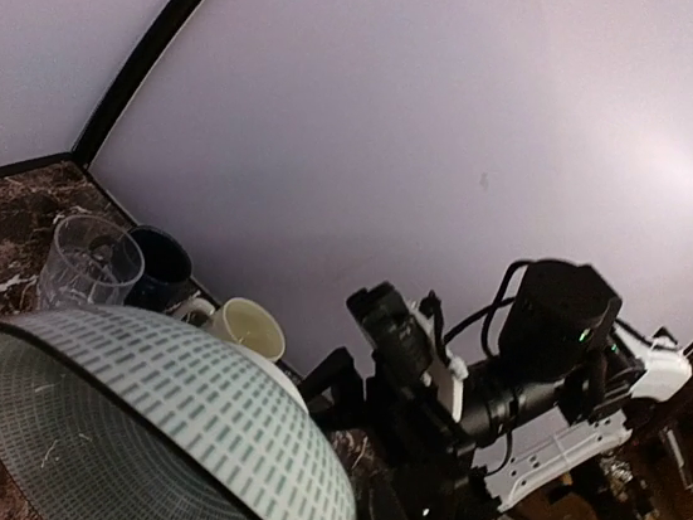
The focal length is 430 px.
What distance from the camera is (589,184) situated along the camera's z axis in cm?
55.7

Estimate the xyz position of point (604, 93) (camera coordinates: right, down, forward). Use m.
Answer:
(0.371, -0.236, 0.512)

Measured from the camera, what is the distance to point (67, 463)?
0.337ft

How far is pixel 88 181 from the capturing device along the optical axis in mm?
567

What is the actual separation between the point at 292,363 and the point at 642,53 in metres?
0.745

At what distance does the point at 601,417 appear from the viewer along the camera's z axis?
10.88 inches

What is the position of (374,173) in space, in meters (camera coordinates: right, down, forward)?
(0.039, -0.121, 0.596)

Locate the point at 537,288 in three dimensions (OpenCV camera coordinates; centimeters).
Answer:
(11.2, 1.7, 23.6)

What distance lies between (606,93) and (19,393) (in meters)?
0.684

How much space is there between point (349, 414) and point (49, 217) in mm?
444

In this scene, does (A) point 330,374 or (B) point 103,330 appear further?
(A) point 330,374

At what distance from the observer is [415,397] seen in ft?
0.789

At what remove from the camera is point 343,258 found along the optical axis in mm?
640

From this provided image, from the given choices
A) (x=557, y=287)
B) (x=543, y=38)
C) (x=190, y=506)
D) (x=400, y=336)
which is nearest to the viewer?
(x=190, y=506)

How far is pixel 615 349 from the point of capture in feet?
0.940

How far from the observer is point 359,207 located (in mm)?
613

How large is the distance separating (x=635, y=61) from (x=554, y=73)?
141 mm

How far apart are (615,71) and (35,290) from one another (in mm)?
792

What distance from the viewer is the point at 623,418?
1.405 feet

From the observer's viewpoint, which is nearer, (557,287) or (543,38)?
(557,287)

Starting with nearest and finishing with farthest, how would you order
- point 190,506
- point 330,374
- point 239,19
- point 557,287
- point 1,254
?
point 190,506 → point 557,287 → point 330,374 → point 1,254 → point 239,19

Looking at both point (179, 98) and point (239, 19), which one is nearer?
point (239, 19)

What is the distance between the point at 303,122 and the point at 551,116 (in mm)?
351
